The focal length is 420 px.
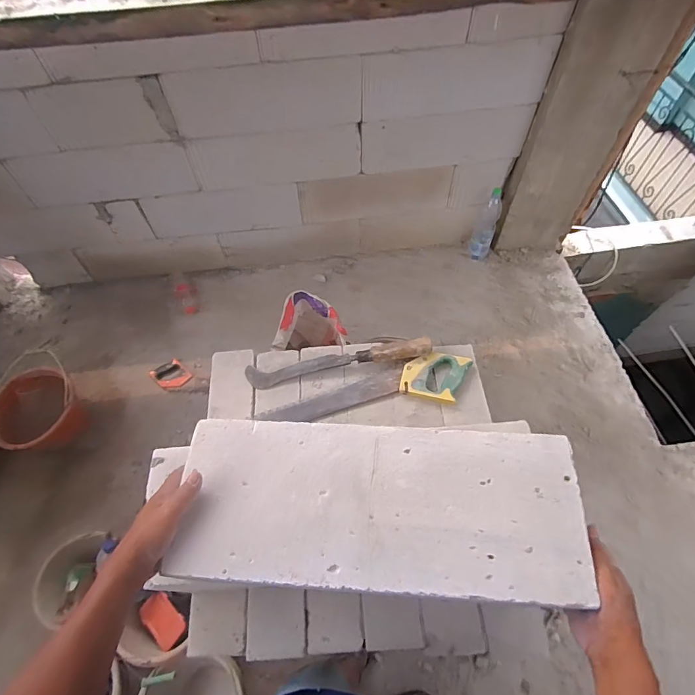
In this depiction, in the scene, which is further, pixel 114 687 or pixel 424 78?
pixel 424 78

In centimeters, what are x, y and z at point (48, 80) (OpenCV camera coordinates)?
(-82.8, -73.6, 116.3)

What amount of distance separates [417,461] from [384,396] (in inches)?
14.83

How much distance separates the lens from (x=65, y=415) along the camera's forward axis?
54.65 inches

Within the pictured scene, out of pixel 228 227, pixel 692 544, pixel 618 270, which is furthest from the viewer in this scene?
pixel 618 270

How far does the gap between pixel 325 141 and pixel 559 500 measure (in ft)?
4.501

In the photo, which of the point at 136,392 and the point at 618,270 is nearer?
the point at 136,392

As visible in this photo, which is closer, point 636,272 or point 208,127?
point 208,127

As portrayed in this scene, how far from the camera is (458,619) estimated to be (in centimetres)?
68.6

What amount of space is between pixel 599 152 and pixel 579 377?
32.11 inches

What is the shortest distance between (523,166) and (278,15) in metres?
1.142

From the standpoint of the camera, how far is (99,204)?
1538 millimetres

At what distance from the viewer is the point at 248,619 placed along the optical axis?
688mm

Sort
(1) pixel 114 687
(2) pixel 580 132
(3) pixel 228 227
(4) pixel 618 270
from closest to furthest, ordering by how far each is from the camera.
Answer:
(1) pixel 114 687 < (2) pixel 580 132 < (3) pixel 228 227 < (4) pixel 618 270

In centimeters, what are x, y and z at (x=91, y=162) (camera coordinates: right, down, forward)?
(-86.4, -62.1, 141.4)

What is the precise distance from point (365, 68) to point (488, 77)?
401mm

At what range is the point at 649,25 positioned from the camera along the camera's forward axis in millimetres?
1207

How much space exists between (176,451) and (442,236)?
1.579m

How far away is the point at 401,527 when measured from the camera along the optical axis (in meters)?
0.495

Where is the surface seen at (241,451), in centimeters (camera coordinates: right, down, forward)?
(-14.1, 13.9, 54.9)

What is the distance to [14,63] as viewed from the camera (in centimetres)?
109.6

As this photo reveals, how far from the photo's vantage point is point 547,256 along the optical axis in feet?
6.355

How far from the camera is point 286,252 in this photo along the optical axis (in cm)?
186.8
